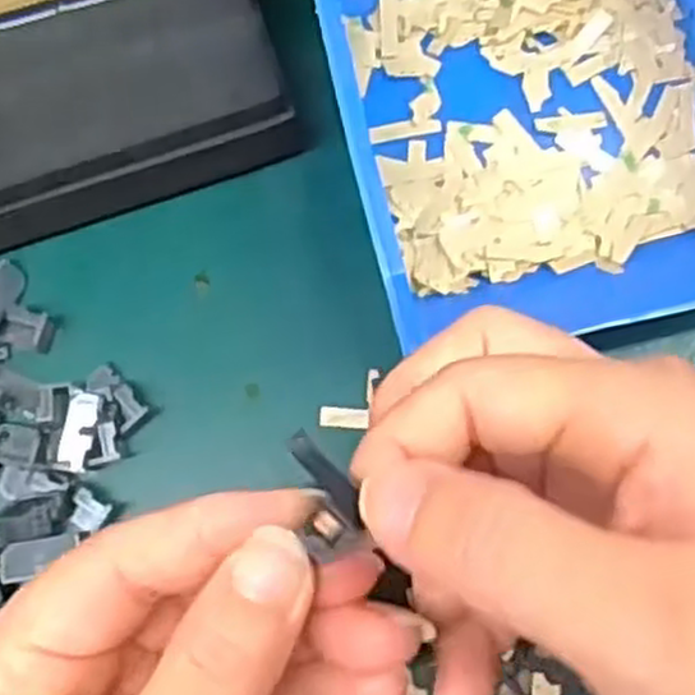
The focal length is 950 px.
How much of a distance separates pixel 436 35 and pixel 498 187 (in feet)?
0.17

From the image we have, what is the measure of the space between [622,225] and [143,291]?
0.14 m

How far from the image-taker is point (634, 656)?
15.1 cm

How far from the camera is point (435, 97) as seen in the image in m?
0.28

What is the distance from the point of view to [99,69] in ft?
0.86

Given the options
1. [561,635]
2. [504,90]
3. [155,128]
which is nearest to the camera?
[561,635]

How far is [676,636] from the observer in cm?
14.9

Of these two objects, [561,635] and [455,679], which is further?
[455,679]

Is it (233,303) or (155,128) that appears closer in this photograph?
(155,128)

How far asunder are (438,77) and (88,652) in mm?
188

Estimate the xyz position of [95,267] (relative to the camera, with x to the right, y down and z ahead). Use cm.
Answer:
(-7.5, -2.4, 28.6)

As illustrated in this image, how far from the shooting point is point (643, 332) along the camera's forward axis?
278mm

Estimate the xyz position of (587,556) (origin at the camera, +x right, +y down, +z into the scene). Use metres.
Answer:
(0.038, 0.033, 0.152)

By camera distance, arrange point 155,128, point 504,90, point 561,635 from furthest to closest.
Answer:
point 504,90 → point 155,128 → point 561,635

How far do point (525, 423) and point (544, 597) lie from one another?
1.44 inches

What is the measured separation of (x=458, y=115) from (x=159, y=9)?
0.09m

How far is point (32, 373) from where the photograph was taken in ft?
0.92

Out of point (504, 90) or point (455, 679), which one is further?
point (504, 90)

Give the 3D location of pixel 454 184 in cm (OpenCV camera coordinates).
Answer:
(3.2, -4.8, 27.9)

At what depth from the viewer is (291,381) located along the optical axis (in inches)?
10.90

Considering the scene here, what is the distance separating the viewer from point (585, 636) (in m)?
0.15

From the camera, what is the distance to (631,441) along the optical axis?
17.1 centimetres

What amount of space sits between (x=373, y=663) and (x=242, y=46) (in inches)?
6.53
